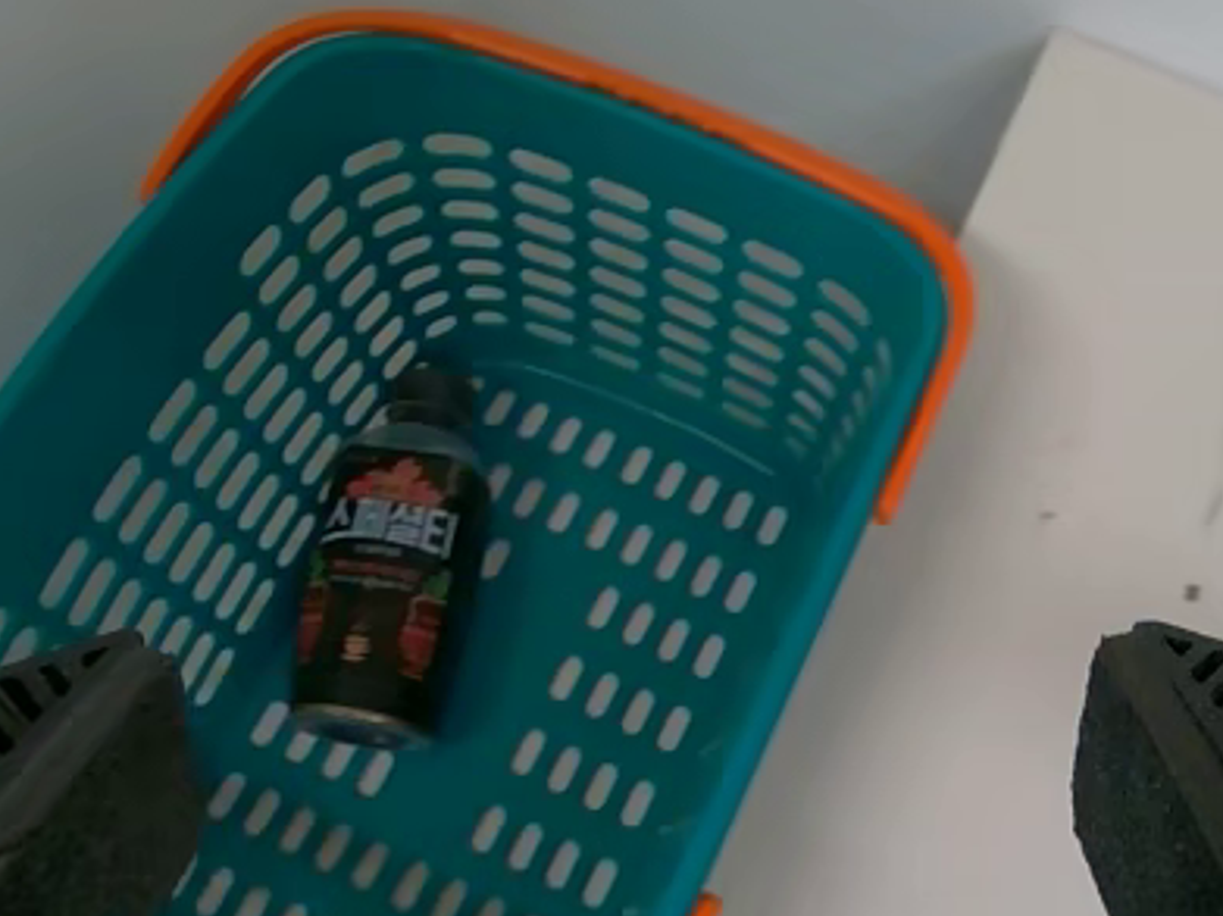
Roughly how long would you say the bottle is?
17 cm

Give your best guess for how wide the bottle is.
7 cm

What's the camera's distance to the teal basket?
57 cm

